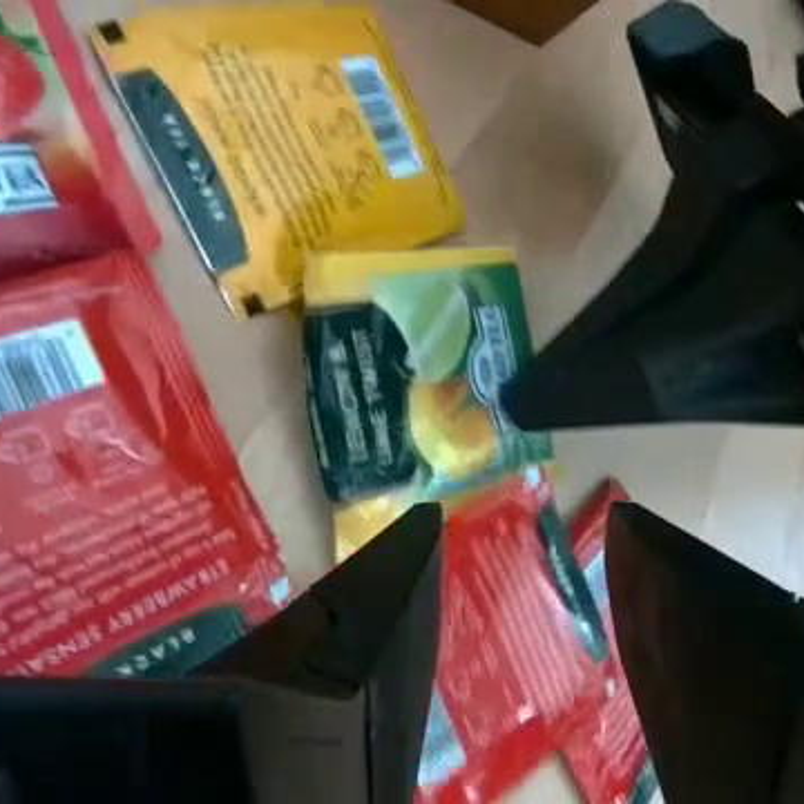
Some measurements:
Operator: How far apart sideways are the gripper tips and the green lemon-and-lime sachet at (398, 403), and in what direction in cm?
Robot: 2.0 centimetres left
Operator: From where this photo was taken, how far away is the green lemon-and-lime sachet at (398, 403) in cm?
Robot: Approximately 17.1 centimetres
